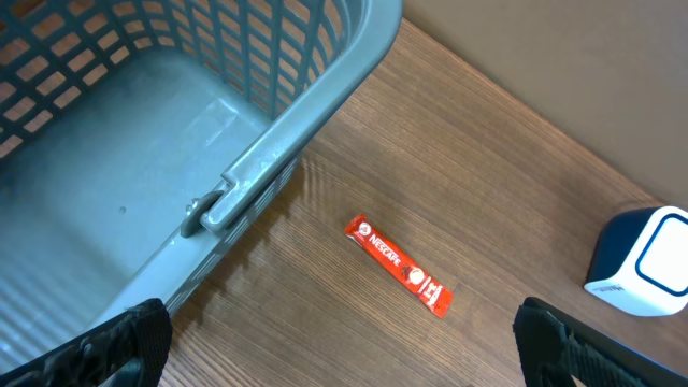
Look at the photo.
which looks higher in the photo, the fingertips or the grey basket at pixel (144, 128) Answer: The grey basket at pixel (144, 128) is higher in the photo.
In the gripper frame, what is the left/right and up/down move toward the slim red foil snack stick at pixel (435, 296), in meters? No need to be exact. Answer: To line the gripper up with the slim red foil snack stick at pixel (435, 296) in its own frame, it should move 0.11 m right and 0.22 m down.
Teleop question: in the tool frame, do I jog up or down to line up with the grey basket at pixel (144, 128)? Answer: For pointing at the grey basket at pixel (144, 128), the required vertical shift in the gripper's frame is down.
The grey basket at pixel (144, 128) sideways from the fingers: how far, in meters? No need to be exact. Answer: 0.23 m left to line up with the grey basket at pixel (144, 128).
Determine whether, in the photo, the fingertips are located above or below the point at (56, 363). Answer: In the photo, the fingertips are above the point at (56, 363).
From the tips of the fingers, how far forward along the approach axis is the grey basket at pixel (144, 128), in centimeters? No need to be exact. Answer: Roughly 32 cm.
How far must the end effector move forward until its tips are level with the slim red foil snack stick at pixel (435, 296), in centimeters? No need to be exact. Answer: Around 25 cm to go.
